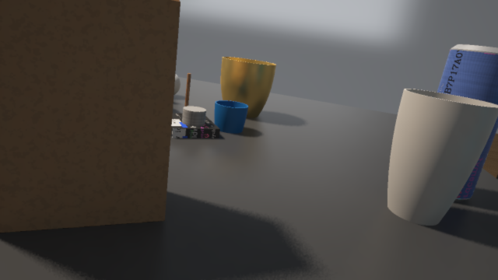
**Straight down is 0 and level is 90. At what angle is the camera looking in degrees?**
Around 73°.

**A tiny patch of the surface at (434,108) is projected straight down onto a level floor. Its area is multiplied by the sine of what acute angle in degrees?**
Around 1°.

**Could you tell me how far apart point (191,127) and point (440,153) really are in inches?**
Around 9.5 inches.

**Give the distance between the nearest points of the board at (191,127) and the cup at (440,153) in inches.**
Around 7.3 inches.

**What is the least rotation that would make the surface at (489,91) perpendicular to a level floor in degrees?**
Around 0°.

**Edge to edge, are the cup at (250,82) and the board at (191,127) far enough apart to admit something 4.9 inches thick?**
No.

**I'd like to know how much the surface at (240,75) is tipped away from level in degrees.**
Around 87°.

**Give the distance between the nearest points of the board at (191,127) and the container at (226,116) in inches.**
Around 0.2 inches.

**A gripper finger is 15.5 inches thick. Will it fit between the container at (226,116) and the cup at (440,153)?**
No.

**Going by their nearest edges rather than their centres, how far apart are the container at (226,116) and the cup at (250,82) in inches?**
Around 1.7 inches.

